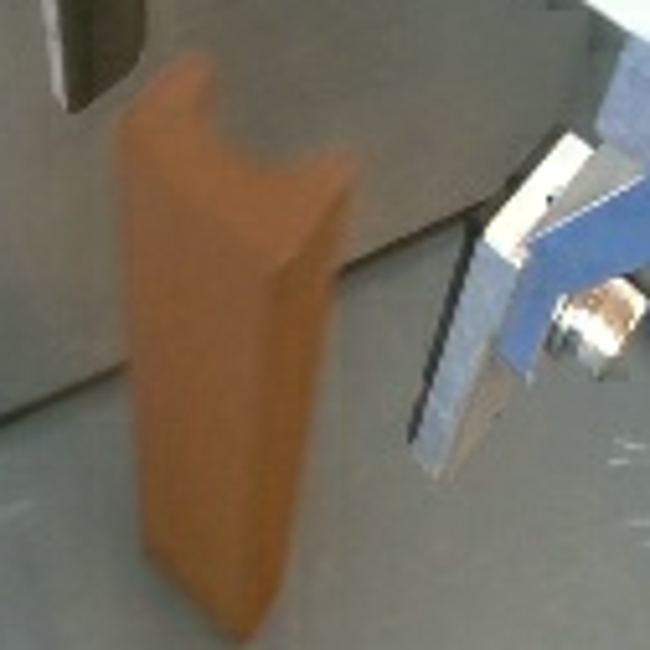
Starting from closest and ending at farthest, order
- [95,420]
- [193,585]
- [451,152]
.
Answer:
[193,585] → [95,420] → [451,152]

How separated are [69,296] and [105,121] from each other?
2.08 inches

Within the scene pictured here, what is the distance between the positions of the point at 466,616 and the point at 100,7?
0.715 ft

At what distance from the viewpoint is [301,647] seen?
0.924 feet

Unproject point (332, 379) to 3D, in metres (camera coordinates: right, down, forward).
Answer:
(0.002, 0.017, 0.340)

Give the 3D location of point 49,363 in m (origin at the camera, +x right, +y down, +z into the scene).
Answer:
(-0.108, 0.011, 0.305)

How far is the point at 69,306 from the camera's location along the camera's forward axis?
307 millimetres

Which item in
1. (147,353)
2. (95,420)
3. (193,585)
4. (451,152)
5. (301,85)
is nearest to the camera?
(147,353)

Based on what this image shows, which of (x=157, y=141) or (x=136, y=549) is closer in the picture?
(x=157, y=141)

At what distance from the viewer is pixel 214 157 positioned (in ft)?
0.571

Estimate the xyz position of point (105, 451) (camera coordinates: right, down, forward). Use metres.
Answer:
(-0.086, 0.037, 0.307)

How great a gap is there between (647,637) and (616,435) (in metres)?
0.065

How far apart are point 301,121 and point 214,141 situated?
175 millimetres

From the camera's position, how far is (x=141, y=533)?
292 millimetres

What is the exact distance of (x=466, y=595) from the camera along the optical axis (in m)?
0.301

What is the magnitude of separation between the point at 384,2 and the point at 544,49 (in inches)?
3.40

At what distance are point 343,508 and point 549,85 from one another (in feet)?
0.621

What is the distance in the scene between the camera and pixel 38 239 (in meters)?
0.299

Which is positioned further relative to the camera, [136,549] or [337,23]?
[337,23]

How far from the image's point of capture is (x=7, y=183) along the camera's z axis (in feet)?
0.957

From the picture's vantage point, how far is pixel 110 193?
31.1cm

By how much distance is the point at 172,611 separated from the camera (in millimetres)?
280

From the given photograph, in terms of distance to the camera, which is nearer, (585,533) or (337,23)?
(585,533)
